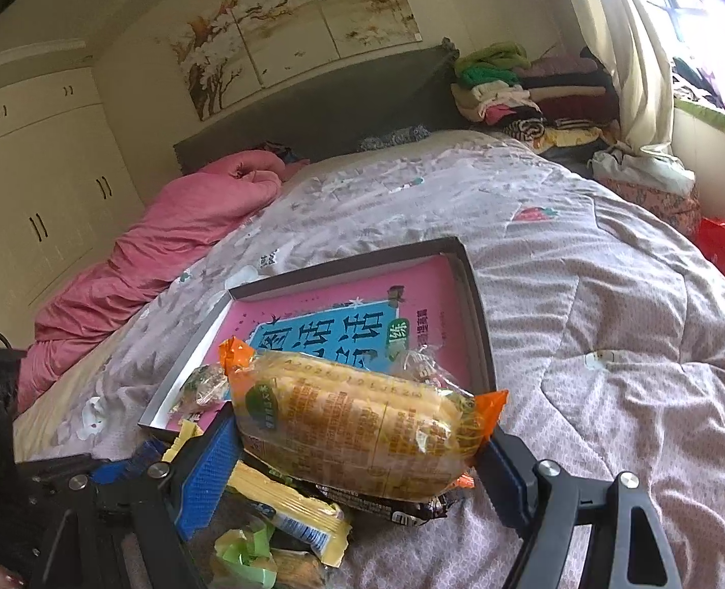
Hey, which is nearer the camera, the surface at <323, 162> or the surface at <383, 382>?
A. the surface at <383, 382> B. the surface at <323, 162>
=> A
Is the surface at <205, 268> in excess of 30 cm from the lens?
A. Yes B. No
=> A
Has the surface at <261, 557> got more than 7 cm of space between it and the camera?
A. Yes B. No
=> A
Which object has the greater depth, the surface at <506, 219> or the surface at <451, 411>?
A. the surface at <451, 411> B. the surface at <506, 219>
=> B
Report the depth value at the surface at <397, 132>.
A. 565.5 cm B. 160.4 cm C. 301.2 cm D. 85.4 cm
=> B
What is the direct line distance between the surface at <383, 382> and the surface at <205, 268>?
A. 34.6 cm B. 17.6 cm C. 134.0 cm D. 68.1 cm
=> D
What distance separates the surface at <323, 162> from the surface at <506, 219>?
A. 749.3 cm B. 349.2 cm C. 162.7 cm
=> C
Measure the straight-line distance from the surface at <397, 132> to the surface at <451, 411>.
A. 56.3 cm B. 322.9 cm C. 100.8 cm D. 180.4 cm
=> D
